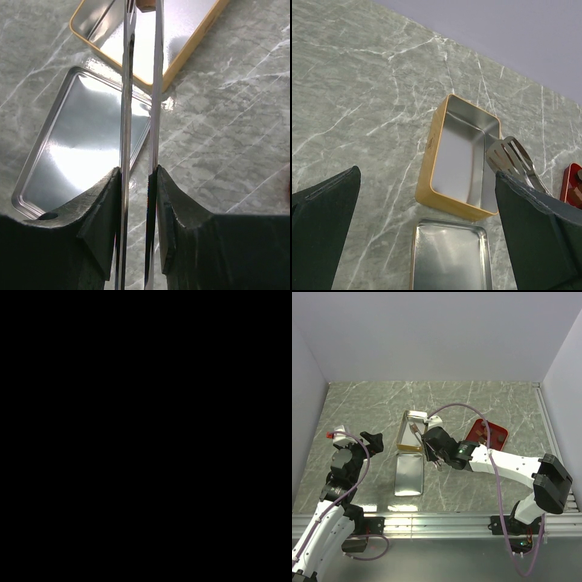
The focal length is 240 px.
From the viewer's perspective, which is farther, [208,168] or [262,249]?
[208,168]

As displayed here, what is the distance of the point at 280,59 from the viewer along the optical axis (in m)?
0.255

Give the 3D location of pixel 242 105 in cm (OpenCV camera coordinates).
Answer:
(10.8, -4.4, 26.2)

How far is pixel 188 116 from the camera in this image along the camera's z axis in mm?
272

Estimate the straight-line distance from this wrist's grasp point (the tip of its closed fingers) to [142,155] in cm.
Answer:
13.1

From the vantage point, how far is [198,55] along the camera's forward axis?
0.883 ft

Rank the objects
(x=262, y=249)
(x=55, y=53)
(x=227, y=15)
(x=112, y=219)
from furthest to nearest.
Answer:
1. (x=55, y=53)
2. (x=227, y=15)
3. (x=112, y=219)
4. (x=262, y=249)

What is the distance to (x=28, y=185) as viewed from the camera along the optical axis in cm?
30.5

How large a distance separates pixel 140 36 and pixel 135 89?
0.211ft

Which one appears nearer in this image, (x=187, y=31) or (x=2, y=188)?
(x=187, y=31)

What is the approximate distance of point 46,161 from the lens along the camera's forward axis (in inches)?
11.81

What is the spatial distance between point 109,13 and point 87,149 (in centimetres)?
16.5

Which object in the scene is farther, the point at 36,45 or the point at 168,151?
the point at 36,45

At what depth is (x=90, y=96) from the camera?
290 mm

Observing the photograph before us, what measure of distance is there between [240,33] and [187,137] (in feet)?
0.428

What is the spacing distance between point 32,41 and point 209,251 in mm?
340

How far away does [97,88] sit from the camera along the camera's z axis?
0.288 meters

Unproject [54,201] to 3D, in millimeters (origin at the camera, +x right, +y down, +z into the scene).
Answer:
(-114, 72, 299)

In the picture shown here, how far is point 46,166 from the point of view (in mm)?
300

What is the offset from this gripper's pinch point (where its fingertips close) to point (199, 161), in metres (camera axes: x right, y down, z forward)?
(0.066, 0.001, 0.121)

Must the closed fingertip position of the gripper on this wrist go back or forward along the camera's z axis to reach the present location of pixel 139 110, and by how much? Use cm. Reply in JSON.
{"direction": "forward", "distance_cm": 13.1}

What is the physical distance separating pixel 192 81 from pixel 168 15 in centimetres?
8.3

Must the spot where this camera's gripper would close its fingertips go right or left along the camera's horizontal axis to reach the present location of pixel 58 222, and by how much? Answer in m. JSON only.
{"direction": "left", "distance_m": 0.019}

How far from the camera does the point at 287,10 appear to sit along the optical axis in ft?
0.832

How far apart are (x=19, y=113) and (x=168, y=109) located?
0.633 ft

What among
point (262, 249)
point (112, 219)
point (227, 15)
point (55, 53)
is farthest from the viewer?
point (55, 53)

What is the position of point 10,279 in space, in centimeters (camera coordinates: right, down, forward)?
(-2.2, 2.2, 3.8)
